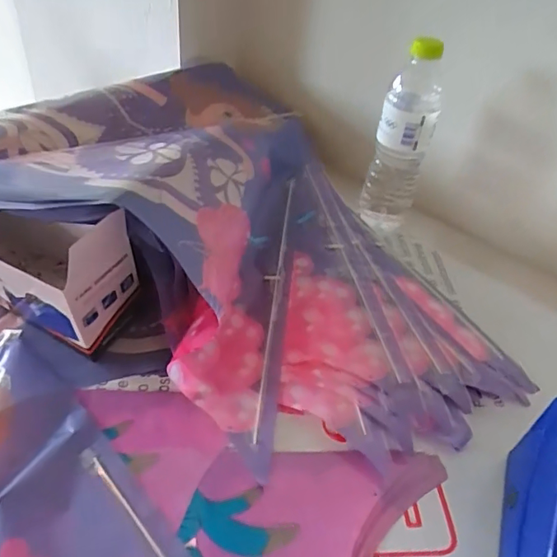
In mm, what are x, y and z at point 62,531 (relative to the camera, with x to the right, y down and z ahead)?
(-154, 180, 368)

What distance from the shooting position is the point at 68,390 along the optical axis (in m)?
0.46

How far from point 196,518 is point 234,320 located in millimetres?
201

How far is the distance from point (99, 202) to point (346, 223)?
31.5 cm

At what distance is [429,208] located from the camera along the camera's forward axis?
0.65 meters

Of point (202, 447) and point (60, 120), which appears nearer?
point (202, 447)

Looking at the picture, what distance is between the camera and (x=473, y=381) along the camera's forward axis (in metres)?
0.48

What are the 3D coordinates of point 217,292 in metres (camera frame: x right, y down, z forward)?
(-0.049, 0.012, 0.420)

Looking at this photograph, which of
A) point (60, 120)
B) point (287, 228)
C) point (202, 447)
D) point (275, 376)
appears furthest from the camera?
point (287, 228)

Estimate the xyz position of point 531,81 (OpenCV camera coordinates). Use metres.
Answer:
(0.289, -0.224, 0.588)

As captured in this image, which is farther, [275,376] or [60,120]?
[60,120]

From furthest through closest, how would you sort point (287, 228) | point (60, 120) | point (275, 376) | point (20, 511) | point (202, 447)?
point (287, 228) → point (60, 120) → point (275, 376) → point (202, 447) → point (20, 511)

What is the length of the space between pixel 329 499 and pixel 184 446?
0.12 metres

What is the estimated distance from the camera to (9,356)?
0.48 m

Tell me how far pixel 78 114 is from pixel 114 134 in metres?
0.04

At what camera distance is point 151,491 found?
1.298 feet

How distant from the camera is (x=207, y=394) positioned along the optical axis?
0.47 meters

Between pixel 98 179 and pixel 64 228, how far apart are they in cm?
8.0

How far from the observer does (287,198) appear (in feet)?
2.16

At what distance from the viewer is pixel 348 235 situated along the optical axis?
604 millimetres

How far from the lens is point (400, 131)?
568 mm

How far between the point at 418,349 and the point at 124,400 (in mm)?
275

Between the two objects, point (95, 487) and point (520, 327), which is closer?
point (95, 487)
